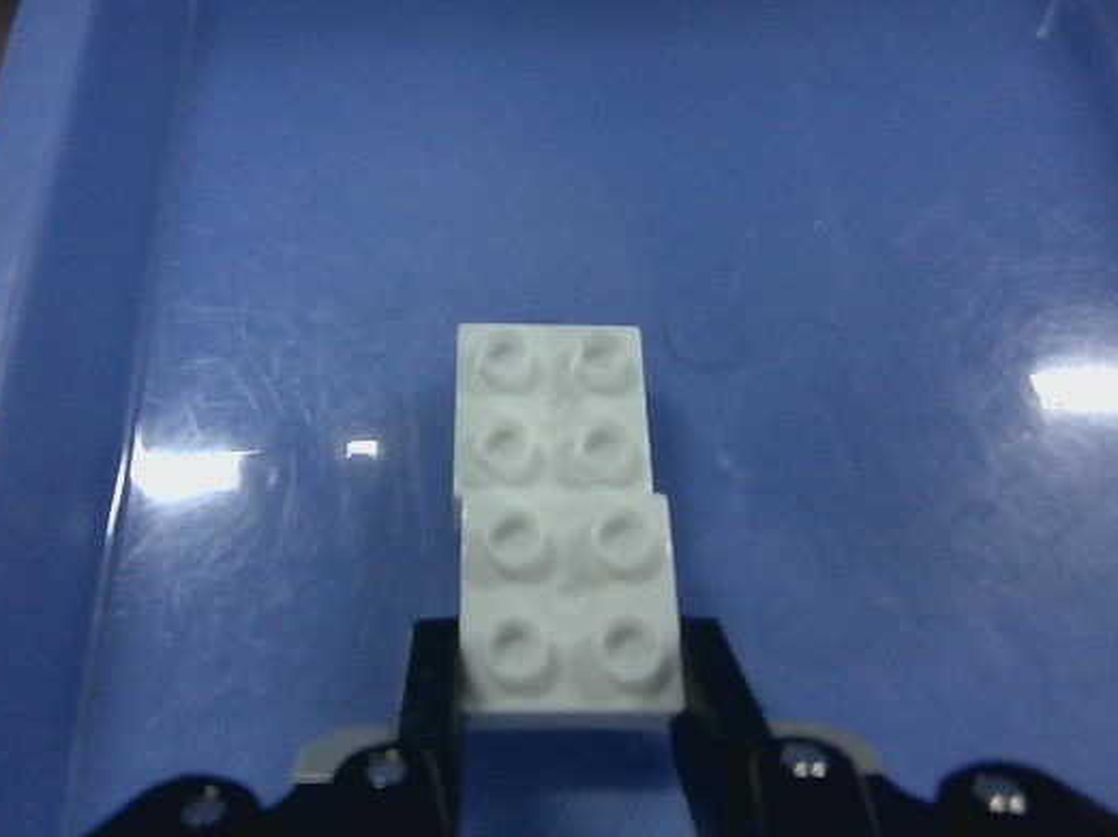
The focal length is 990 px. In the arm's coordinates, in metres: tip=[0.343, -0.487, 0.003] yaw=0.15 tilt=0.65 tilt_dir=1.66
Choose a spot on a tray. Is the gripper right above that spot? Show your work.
Tray: at (795, 93)
Where the gripper would land: (568, 688)
Offset right in the image: about 0.059 m
Offset up in the image: about 0.130 m
Image right, in the arm's axes = (cos(yaw), sin(yaw)) = (cos(0.15), sin(0.15)) = (0.989, 0.149)
Image up, in the arm's axes = (-sin(yaw), cos(yaw)) = (-0.149, 0.989)
Move = offset right * image right + offset up * image up = 0.059 * (0.989, 0.149) + 0.130 * (-0.149, 0.989) = (0.039, 0.137) m
New position = tip + move = (0.343, -0.487) + (0.039, 0.137) = (0.382, -0.350) m
Distance to move = sqrt(0.039^2 + 0.137^2) = 0.142 m
Lined up (within 0.02 m)? 0.142 >= 0.02, so no
